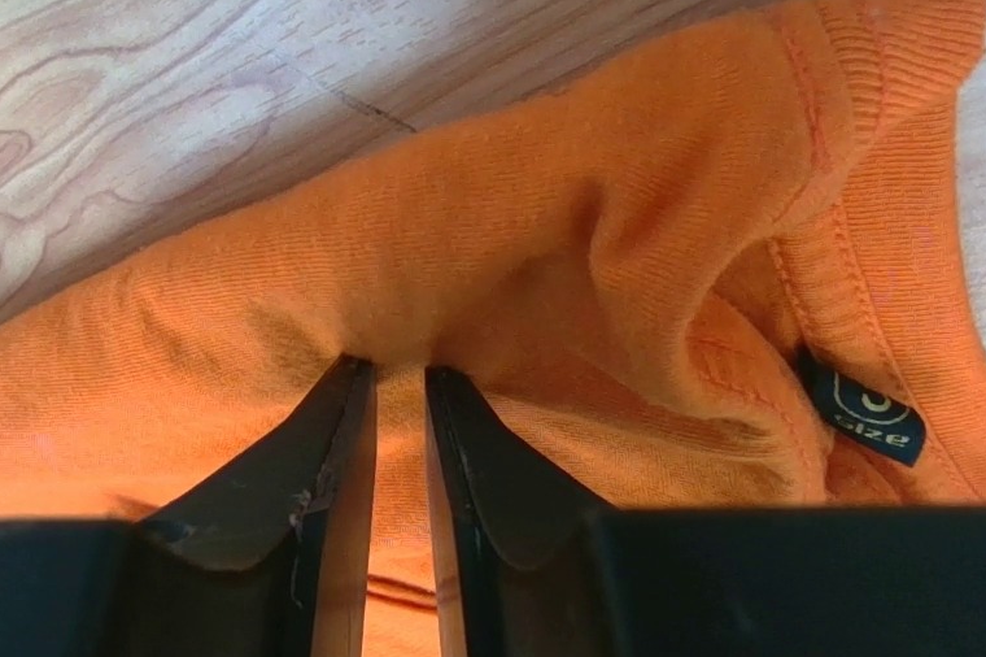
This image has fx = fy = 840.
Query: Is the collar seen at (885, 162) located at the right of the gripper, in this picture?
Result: Yes.
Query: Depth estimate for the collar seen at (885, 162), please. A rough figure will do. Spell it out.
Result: Ten centimetres.
